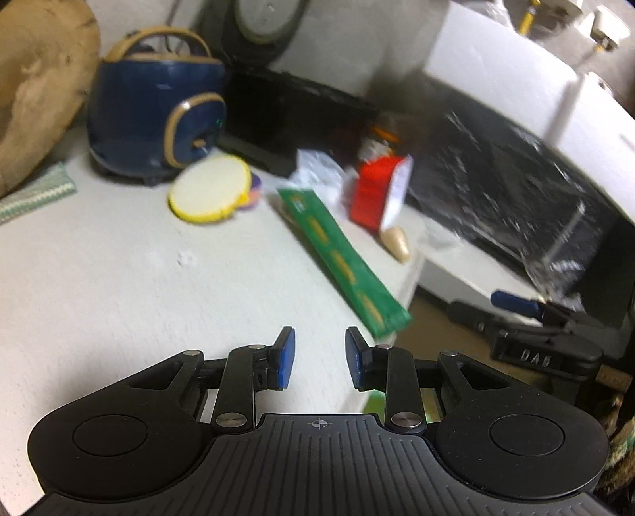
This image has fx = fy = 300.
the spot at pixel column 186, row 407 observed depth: 2.7 inches
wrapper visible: true
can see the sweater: false
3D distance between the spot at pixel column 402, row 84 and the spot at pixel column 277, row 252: 22.2 inches
